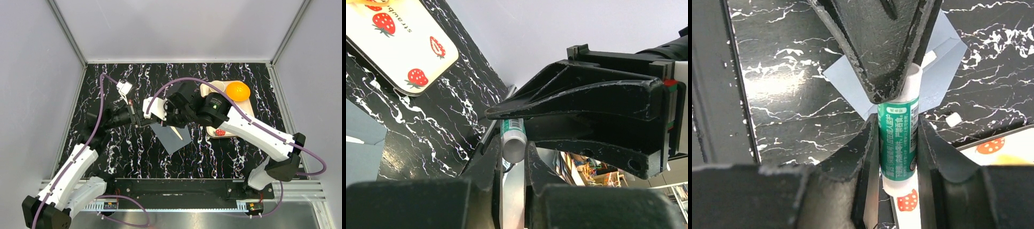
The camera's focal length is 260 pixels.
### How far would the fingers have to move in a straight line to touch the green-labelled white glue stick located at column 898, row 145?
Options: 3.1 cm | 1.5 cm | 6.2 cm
3.1 cm

